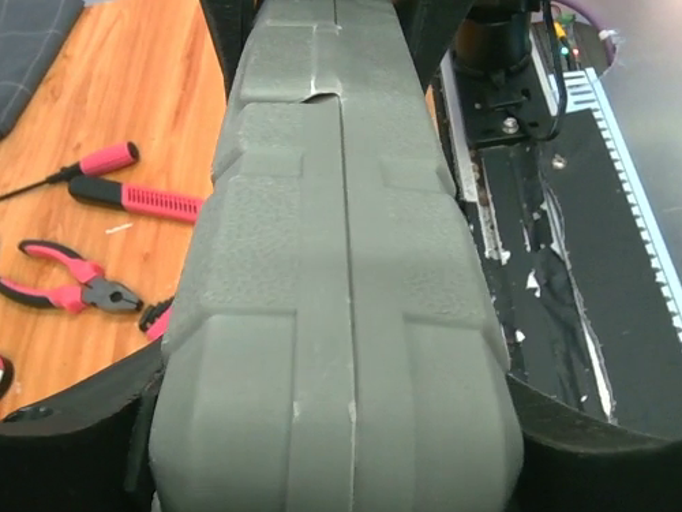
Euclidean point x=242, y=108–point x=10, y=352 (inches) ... 16.7
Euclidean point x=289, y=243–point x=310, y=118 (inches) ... 1.5
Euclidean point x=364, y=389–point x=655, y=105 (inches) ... 18.7
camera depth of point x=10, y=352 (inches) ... 16.9
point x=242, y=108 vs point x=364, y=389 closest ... point x=364, y=389
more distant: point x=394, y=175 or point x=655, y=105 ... point x=655, y=105
